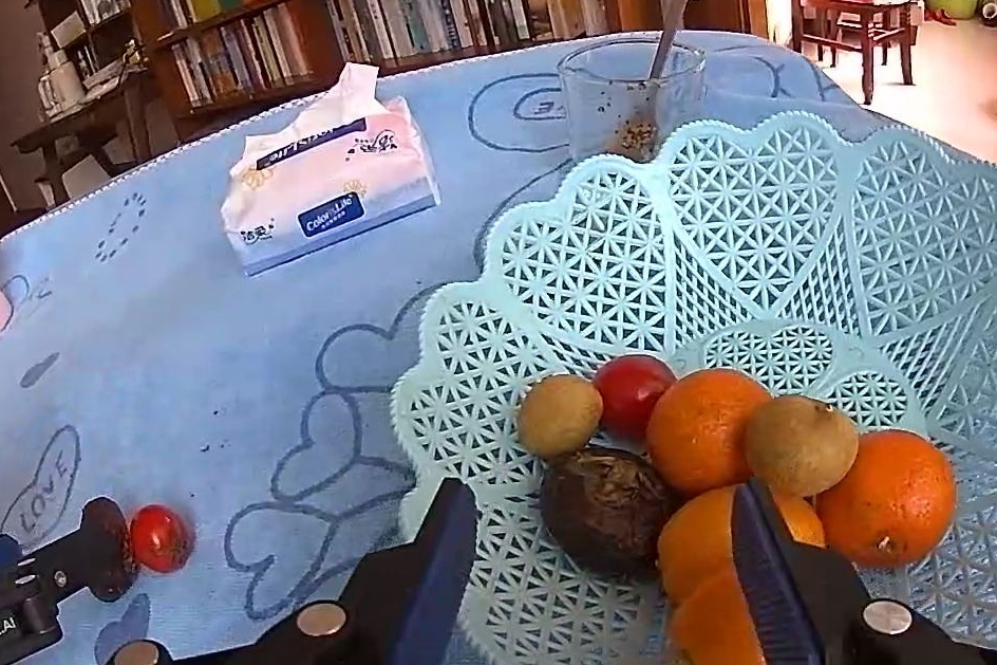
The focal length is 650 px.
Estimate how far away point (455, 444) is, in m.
0.19
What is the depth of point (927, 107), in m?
2.26
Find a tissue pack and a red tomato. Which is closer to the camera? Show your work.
Tissue pack: at (350, 166), depth ≈ 33.8 cm
Red tomato: at (632, 381), depth ≈ 20.7 cm
Depths: 20.7 < 33.8
Closer to the camera: red tomato
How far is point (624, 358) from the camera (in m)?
0.21
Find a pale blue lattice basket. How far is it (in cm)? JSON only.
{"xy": [889, 281], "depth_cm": 22.1}
